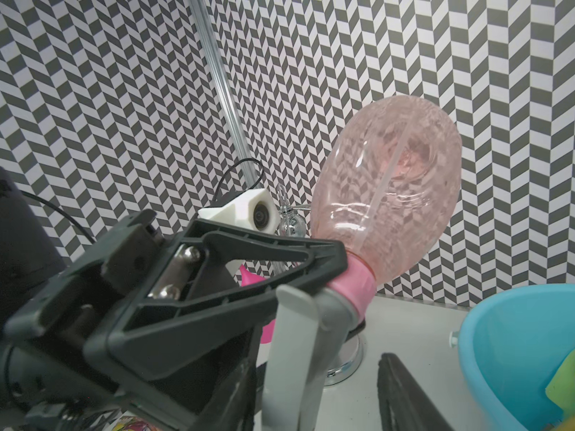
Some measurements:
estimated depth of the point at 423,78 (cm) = 43.3
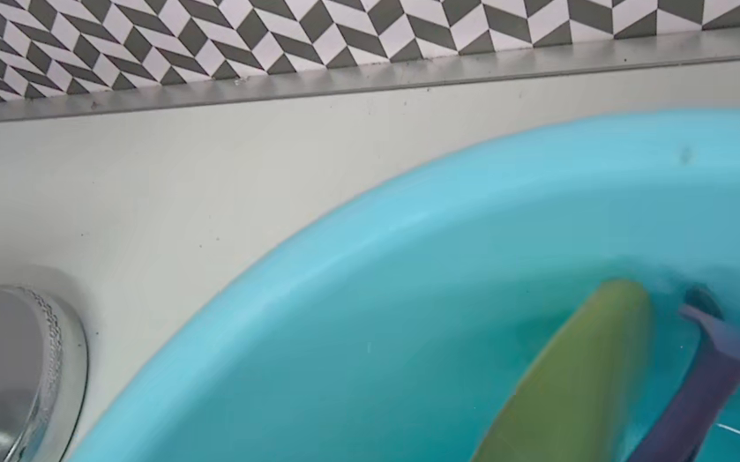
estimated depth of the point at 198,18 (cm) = 40.0
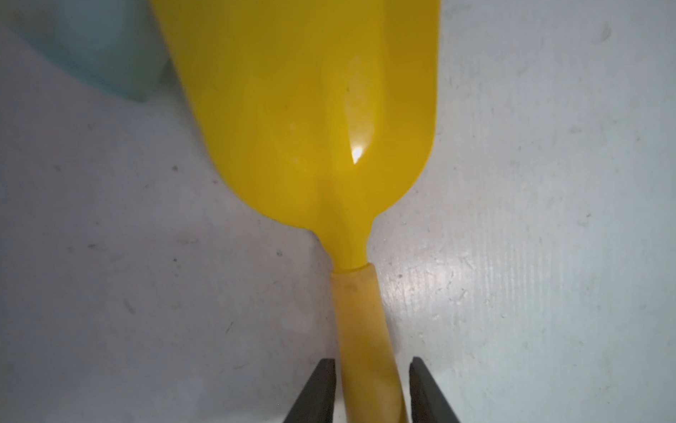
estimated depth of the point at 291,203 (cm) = 8.3
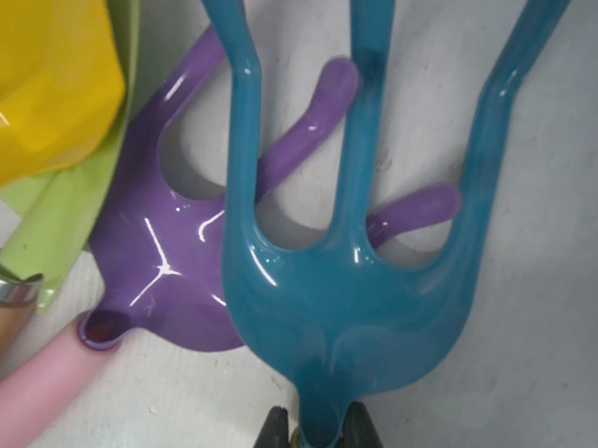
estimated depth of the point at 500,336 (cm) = 8.7
